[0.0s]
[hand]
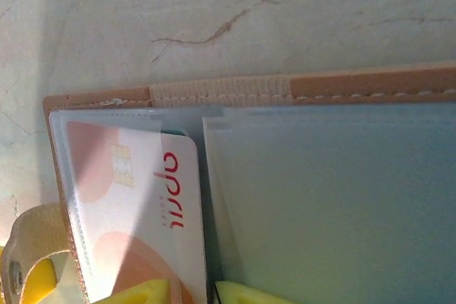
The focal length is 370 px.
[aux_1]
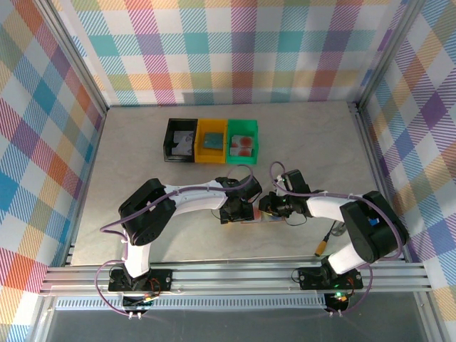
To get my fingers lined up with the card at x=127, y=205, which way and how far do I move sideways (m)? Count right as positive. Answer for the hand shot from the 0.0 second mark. -0.018
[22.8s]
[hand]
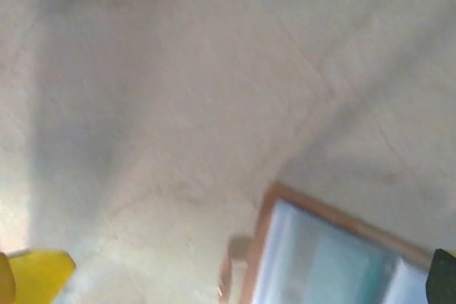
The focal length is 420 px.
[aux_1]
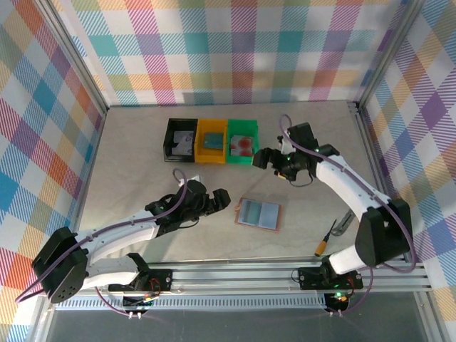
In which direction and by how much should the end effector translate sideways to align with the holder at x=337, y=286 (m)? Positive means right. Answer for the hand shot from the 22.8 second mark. 0.066
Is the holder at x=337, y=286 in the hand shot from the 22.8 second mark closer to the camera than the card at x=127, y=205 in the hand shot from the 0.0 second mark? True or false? false
